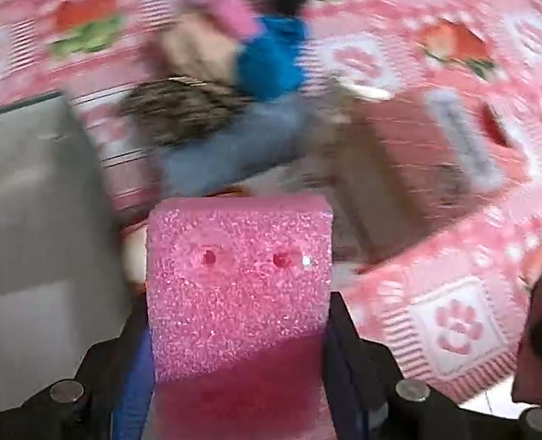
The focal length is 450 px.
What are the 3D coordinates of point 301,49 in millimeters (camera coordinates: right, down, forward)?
(29, -152, 381)

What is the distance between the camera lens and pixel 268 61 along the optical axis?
33.8 centimetres

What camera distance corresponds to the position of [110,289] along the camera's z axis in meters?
0.246

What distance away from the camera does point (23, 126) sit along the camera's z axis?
10.72 inches

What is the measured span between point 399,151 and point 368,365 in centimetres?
14.9

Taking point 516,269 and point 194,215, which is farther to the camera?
point 516,269

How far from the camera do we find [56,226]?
253 mm

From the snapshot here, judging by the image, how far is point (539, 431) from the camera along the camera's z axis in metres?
0.067

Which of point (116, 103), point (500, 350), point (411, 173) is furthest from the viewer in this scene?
point (116, 103)

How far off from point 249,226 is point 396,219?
0.171m

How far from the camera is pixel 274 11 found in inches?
15.30

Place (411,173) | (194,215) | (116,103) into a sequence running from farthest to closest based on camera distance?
(116,103)
(411,173)
(194,215)

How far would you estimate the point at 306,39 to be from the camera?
393 mm

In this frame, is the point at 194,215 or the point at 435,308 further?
the point at 435,308

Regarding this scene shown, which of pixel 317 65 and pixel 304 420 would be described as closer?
pixel 304 420

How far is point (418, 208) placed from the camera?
0.225 metres

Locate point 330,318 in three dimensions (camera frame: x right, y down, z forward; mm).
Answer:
(15, 24, 108)

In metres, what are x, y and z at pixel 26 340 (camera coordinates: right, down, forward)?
(-0.147, 0.076, 0.238)

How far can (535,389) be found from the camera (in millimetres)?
161

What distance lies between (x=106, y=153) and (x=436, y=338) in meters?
0.315

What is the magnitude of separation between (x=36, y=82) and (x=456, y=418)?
0.433 metres
